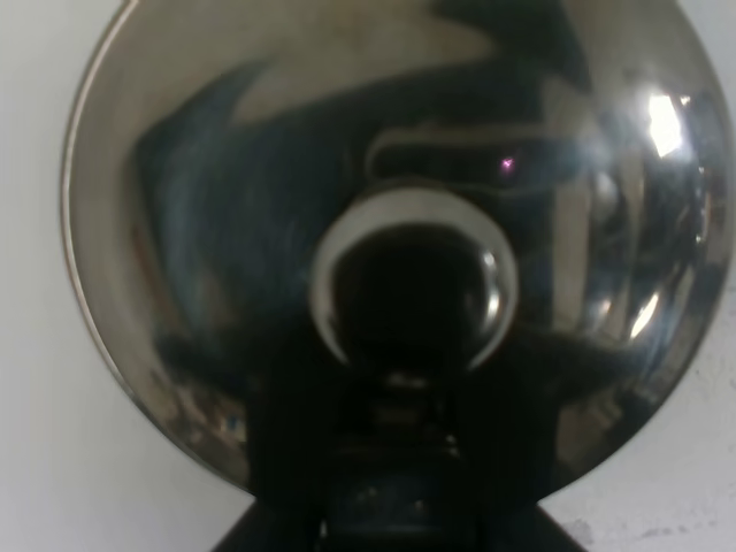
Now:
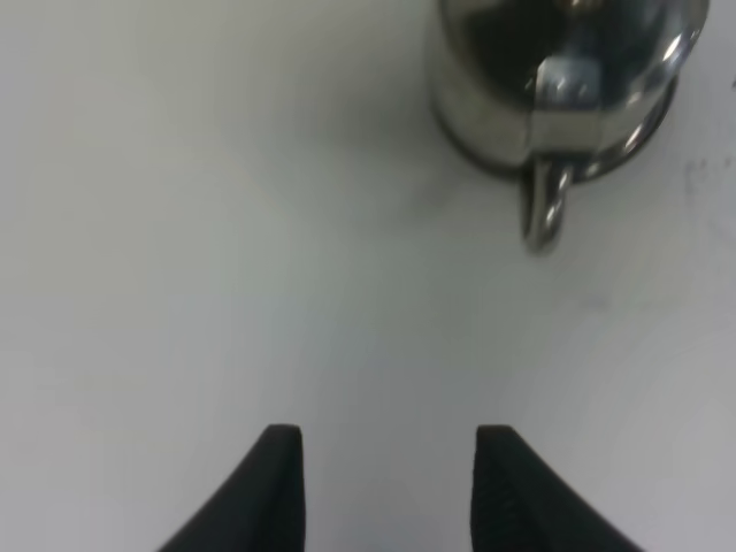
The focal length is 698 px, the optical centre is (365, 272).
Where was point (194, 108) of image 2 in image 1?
out of view
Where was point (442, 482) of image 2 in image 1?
out of view
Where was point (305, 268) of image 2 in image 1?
out of view
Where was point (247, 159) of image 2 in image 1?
out of view
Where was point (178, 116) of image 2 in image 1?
out of view
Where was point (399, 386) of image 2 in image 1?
out of view
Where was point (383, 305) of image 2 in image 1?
out of view
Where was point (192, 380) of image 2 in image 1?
out of view
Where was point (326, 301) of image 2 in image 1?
out of view
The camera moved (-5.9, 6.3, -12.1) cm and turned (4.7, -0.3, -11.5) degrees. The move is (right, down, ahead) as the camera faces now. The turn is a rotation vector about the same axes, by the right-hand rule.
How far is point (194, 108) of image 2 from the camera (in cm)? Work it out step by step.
In image 1: out of view, so can't triangulate
Depth by eye ≈ 25.4 cm
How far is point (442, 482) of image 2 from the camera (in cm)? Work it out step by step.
In image 1: out of view, so can't triangulate
Depth by eye ≈ 22.8 cm
